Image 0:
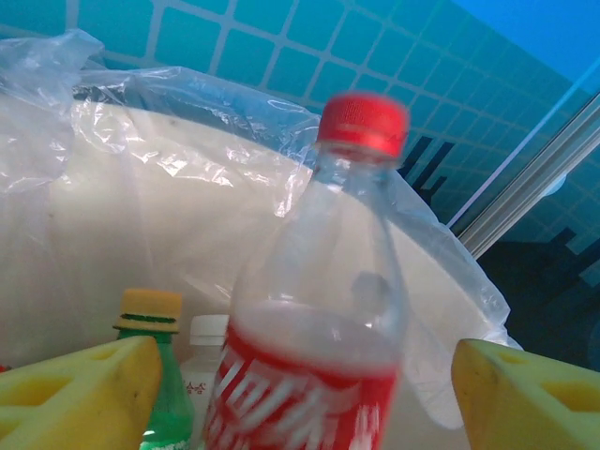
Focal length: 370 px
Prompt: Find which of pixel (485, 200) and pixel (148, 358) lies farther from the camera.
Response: Pixel (485, 200)

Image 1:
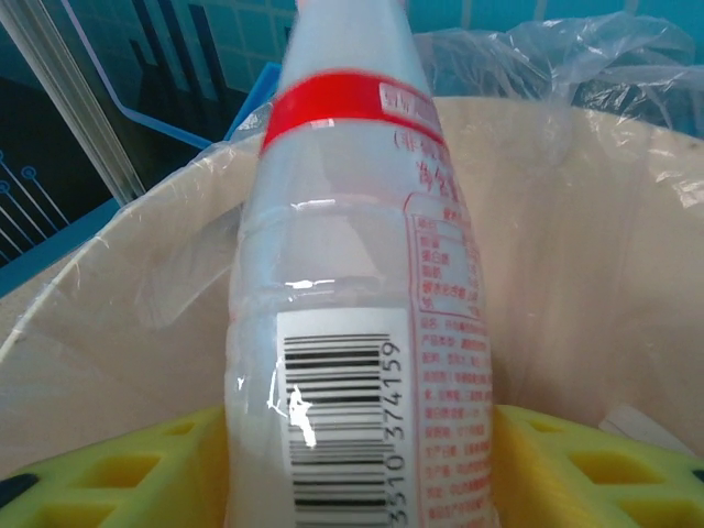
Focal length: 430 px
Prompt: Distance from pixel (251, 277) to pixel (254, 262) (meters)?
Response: Approximately 0.003 m

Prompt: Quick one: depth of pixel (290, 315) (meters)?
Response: Approximately 0.072 m

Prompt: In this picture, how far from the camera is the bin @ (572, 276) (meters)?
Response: Approximately 0.204 m

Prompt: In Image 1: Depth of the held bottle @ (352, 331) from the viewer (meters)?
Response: Approximately 0.069 m

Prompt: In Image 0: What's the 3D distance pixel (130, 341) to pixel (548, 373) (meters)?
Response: Approximately 0.089 m

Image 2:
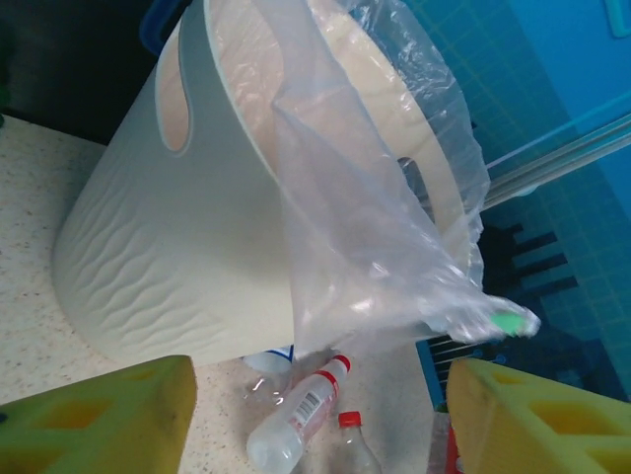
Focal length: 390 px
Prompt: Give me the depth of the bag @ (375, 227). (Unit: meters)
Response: Approximately 0.155 m

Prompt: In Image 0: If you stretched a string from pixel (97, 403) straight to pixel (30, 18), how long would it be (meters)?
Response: Approximately 0.185 m

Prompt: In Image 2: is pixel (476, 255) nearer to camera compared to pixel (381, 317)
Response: No

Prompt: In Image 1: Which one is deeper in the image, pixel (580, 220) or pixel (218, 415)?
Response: Pixel (580, 220)

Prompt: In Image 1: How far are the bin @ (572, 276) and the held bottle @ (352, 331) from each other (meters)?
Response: Approximately 0.171 m

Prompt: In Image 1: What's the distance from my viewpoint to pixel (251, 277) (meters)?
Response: Approximately 0.079 m

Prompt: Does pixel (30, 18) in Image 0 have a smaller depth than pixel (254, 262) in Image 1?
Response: No

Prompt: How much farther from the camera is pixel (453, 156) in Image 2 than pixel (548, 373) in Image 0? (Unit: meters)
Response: 0.273 m

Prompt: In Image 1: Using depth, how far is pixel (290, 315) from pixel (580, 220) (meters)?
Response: Approximately 0.164 m

